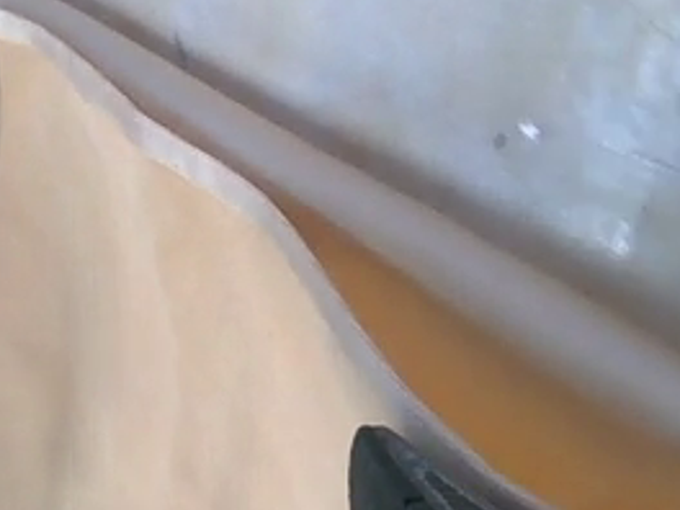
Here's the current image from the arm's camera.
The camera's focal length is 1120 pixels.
What is the depth value of the spot at pixel [243, 415] (meters)?
Answer:
0.222 m
When you look at this photo, can you tell me which of the two, the spot at pixel [423, 410] or the spot at pixel [194, 328], is positioned farther away from the camera that took it?
Answer:
the spot at pixel [194, 328]
Quick one: depth of the spot at pixel [521, 307] (meters)?
Answer:
0.163 m
Looking at this photo, what's the depth of the spot at pixel [575, 495] (meters)?
Answer:
0.144 m
Which is nearer to the camera, would you say: the spot at pixel [634, 488] or the spot at pixel [119, 454]?
Answer:
the spot at pixel [634, 488]
What is the Euclidean distance between the spot at pixel [521, 307] and the spot at pixel [423, 410] (meters)?
Answer:
0.024 m
What distance separates the spot at pixel [119, 454] from the spot at pixel [194, 328] (meters)?
Answer:
0.055 m
Measure the spot at pixel [634, 488] to the spot at pixel [575, 495], straight line. Use meters.
Answer:
0.007 m
